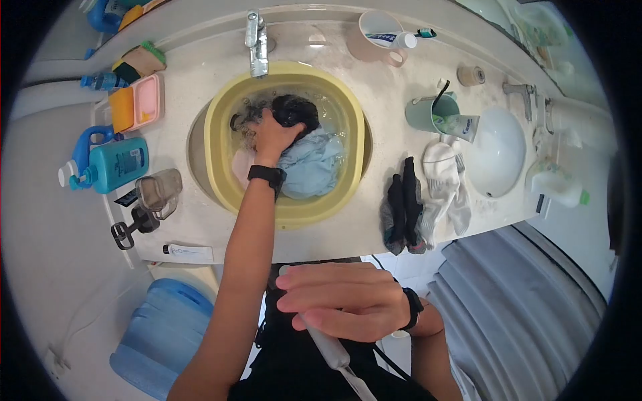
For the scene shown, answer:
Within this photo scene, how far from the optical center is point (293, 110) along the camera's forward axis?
0.418m

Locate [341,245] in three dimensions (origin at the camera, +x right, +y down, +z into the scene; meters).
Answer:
(0.079, 0.107, 0.512)

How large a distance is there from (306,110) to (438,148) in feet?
1.045

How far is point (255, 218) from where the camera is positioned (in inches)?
12.54

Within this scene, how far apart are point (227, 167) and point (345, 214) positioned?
302 mm

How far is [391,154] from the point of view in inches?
16.98

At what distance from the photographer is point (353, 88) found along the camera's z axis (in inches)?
14.66

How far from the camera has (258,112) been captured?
41.9 centimetres

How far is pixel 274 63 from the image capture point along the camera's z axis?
1.114 ft

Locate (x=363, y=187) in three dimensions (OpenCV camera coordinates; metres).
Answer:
(0.120, -0.038, 0.457)

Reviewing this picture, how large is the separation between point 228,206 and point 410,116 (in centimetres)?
45.5

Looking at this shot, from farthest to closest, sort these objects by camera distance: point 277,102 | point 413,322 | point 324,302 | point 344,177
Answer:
point 344,177 → point 277,102 → point 413,322 → point 324,302

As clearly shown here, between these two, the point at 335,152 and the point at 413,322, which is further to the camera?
the point at 335,152

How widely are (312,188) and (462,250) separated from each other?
146.1 centimetres

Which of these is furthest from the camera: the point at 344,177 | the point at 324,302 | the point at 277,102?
the point at 344,177

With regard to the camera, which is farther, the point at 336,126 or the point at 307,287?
the point at 336,126

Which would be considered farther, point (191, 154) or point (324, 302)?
point (191, 154)

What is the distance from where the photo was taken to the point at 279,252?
1.645ft

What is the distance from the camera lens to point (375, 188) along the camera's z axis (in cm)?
46.0

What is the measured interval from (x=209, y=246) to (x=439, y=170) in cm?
59.6

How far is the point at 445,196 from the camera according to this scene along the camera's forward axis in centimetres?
41.2

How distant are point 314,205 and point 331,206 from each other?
4.5cm

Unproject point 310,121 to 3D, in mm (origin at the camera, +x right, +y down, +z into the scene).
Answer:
(-1, -185, 434)
